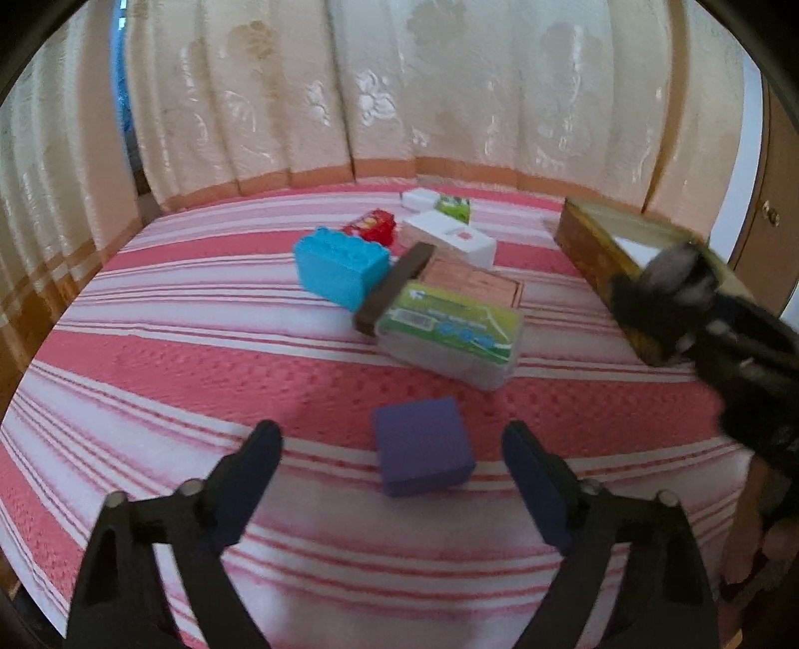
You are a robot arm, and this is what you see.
Prompt: right or left: where does the pink-and-white striped woven cloth at <198, 336> have to go to get to the small white block at <467, 244>? Format: JSON
Response: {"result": "right"}

Prompt: From where the camera sits, is the purple block at <423, 440> closer or farther than the small white block at <467, 244>? Format: JSON
Response: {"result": "closer"}

Prompt: For the purple block at <423, 440> to end up at the pink-and-white striped woven cloth at <198, 336>, does it shift right or left? Format: JSON
Response: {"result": "left"}

Prompt: From what you can see, is the purple block at <423, 440> too wide to fit between fingers opened to 3 inches? Format: JSON
Response: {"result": false}

Prompt: In comparison to the pink-and-white striped woven cloth at <198, 336>, how is the purple block at <423, 440> placed relative to the camera: closer or farther? Format: JSON
Response: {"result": "closer"}

